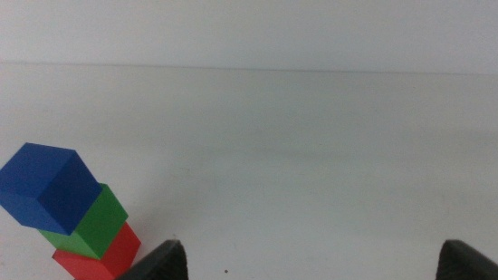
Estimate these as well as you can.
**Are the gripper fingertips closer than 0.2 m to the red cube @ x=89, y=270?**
No

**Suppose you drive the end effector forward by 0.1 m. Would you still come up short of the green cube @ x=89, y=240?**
Yes

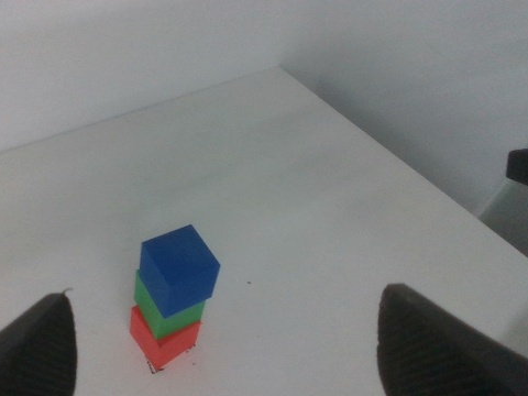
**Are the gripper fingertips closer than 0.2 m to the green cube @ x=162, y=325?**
No

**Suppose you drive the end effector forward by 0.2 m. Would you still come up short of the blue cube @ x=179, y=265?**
Yes

